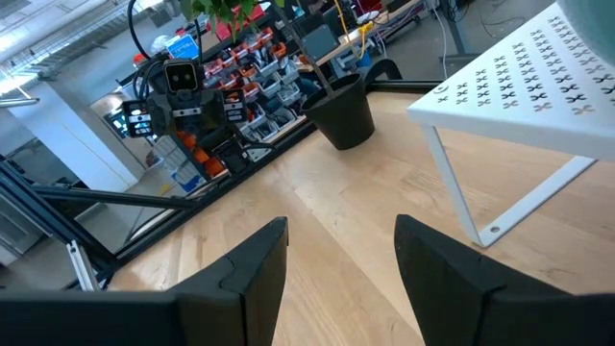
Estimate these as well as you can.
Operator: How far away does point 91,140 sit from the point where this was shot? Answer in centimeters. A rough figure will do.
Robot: The depth is 438 cm.
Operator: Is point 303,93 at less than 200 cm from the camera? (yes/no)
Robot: No.
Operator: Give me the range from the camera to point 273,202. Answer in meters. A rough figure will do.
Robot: Point 273,202 sits about 0.54 m away.
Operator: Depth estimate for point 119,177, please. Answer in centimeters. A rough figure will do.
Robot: Looks like 458 cm.
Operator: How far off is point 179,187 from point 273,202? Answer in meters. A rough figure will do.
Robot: Straight line: 3.41 m.
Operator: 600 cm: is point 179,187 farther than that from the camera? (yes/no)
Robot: No.
